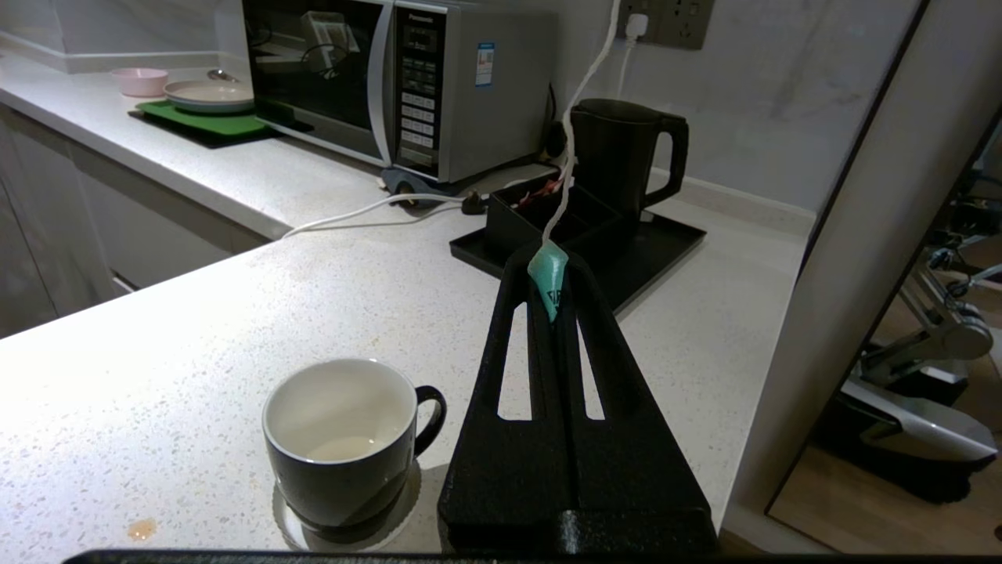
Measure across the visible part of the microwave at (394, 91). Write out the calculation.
Actual size ≈ 57.1 cm
Endpoints: (254, 91), (547, 91)
Size in the image = 547 - 254 = 293 px
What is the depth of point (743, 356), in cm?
57.5
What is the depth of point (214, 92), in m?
1.12
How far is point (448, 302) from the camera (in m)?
0.60
